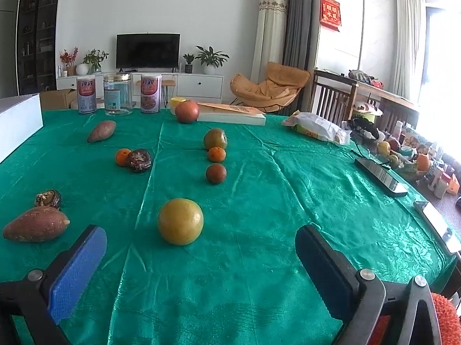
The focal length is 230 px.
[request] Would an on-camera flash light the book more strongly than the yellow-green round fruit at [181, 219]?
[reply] no
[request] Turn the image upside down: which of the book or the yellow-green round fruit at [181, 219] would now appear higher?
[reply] the yellow-green round fruit
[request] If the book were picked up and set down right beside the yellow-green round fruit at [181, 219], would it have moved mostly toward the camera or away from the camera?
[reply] toward the camera
